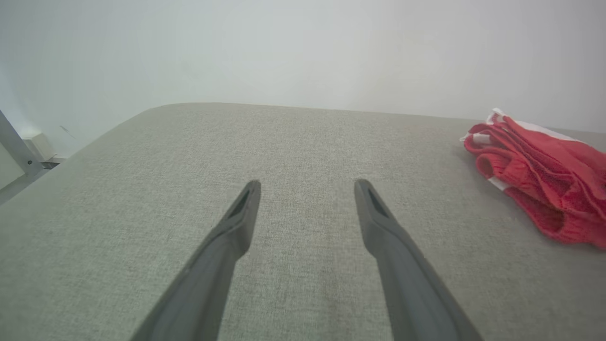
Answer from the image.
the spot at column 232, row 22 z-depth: 50.2 centimeters.
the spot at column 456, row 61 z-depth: 50.4 centimeters.
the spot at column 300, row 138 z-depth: 30.4 centimeters.
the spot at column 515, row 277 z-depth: 16.3 centimeters.
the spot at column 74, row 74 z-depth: 59.7 centimeters.
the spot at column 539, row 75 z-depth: 49.8 centimeters.
